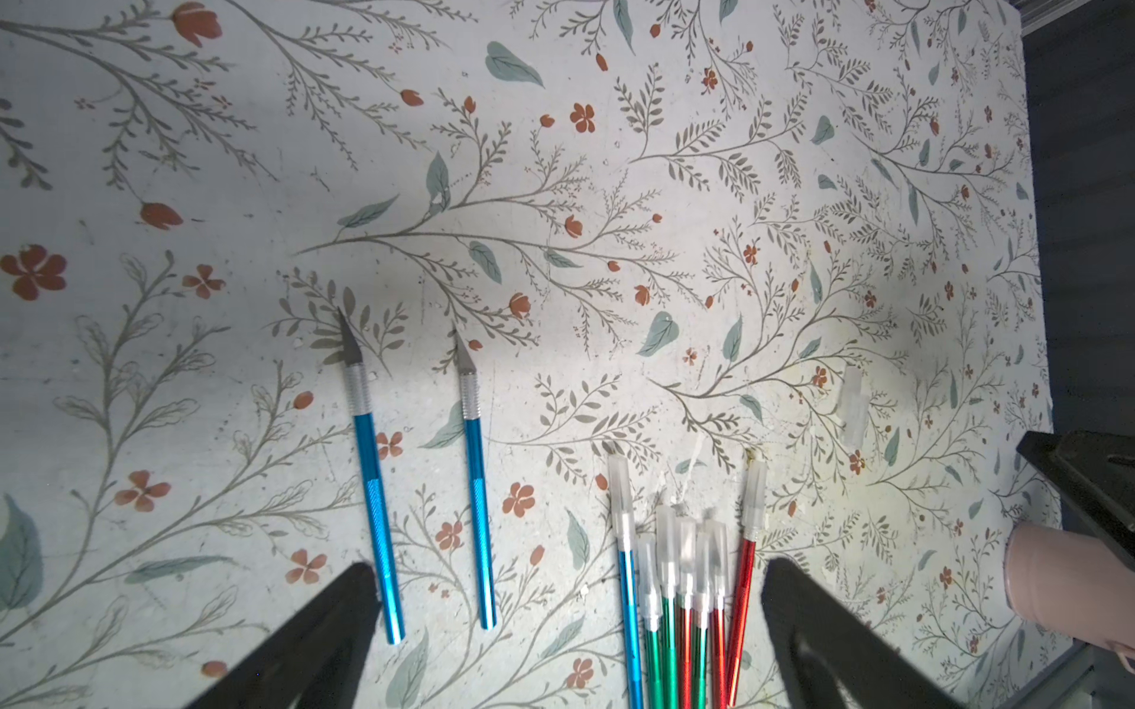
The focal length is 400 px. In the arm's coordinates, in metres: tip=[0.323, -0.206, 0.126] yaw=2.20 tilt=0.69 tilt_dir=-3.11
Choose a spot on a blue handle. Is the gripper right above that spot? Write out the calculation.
Blue handle: at (364, 424)
Spot straight below the gripper: (474, 487)
Error right in the picture: about -0.047 m
Error up in the picture: about 0.029 m
Picture right, in the arm's axes = (cos(yaw), sin(yaw)) = (cos(2.20), sin(2.20)) = (-0.589, 0.808)
Picture up, in the arm's axes = (-sin(yaw), cos(yaw)) = (-0.808, -0.589)
Move = error right * picture right + error up * picture up = -0.047 * (-0.589, 0.808) + 0.029 * (-0.808, -0.589) = (0.004, -0.055) m
Target = tip + move = (0.323, -0.206) + (0.004, -0.055) = (0.327, -0.261) m
Distance to move = sqrt(0.004^2 + (-0.055)^2) = 0.055 m
Lined up (within 0.02 m)? 0.055 >= 0.02, so no
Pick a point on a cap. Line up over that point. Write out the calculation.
Cap: at (616, 464)
Spot straight below the gripper: (474, 487)
Error right in the picture: about 0.079 m
Error up in the picture: about 0.005 m
Picture right, in the arm's axes = (cos(yaw), sin(yaw)) = (cos(2.20), sin(2.20)) = (-0.589, 0.808)
Picture up, in the arm's axes = (-sin(yaw), cos(yaw)) = (-0.808, -0.589)
Move = error right * picture right + error up * picture up = 0.079 * (-0.589, 0.808) + 0.005 * (-0.808, -0.589) = (-0.051, 0.061) m
Target = tip + move = (0.323, -0.206) + (-0.051, 0.061) = (0.272, -0.145) m
Distance to move = sqrt((-0.051)^2 + 0.061^2) = 0.080 m
Lined up to begin with (within 0.02 m)? 0.080 >= 0.02, so no
